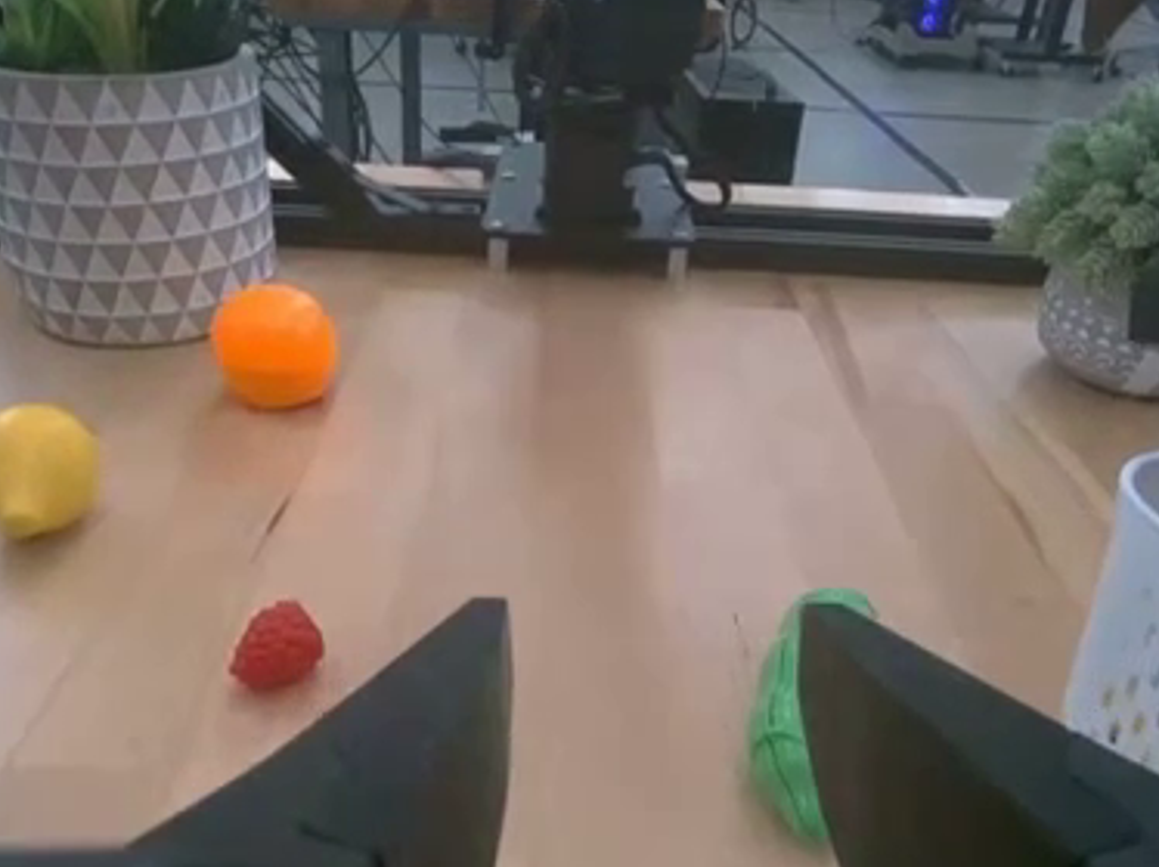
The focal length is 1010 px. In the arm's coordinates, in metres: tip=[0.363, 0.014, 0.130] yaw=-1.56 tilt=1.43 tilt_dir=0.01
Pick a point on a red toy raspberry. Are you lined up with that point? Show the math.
Red toy raspberry: pixel (277, 654)
Where the gripper would land, going straight down: below the picture
Gap right in the picture ≈ -0.091 m
Gap up in the picture ≈ 0.148 m
Picture right, in the arm's axes = (cos(yaw), sin(yaw)) = (cos(-1.56), sin(-1.56)) = (0.011, -1.000)
Picture up, in the arm's axes = (-sin(yaw), cos(yaw)) = (1.000, 0.011)
Move = gap right · picture right + gap up · picture up = -0.091 · (0.011, -1.000) + 0.148 · (1.000, 0.011) = (0.147, 0.093) m
Goal = tip + move = (0.363, 0.014) + (0.147, 0.093) = (0.510, 0.107) m
Length of the move = √(0.147² + 0.093²) = 0.174 m
Lined up (within 0.02 m)? 0.174 ≥ 0.02, so no
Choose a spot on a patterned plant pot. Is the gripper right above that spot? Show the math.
Patterned plant pot: pixel (119, 156)
Where the gripper would land, going straight down: below the picture
Gap right in the picture ≈ -0.208 m
Gap up in the picture ≈ 0.366 m
Picture right, in the arm's axes = (cos(yaw), sin(yaw)) = (cos(-1.56), sin(-1.56)) = (0.011, -1.000)
Picture up, in the arm's axes = (-sin(yaw), cos(yaw)) = (1.000, 0.011)
Move = gap right · picture right + gap up · picture up = -0.208 · (0.011, -1.000) + 0.366 · (1.000, 0.011) = (0.364, 0.212) m
Goal = tip + move = (0.363, 0.014) + (0.364, 0.212) = (0.727, 0.226) m
Length of the move = √(0.364² + 0.212²) = 0.421 m
Lined up (within 0.02 m)? 0.421 ≥ 0.02, so no
